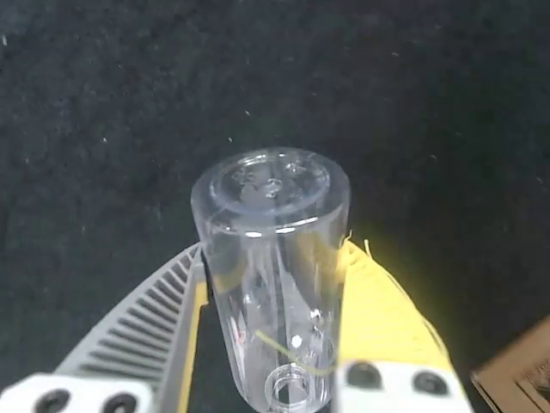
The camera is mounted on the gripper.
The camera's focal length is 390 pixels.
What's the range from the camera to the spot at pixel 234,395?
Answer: Close to 0.192 m.
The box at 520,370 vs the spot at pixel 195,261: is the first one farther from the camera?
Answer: yep
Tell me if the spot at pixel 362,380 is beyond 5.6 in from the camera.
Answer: nope
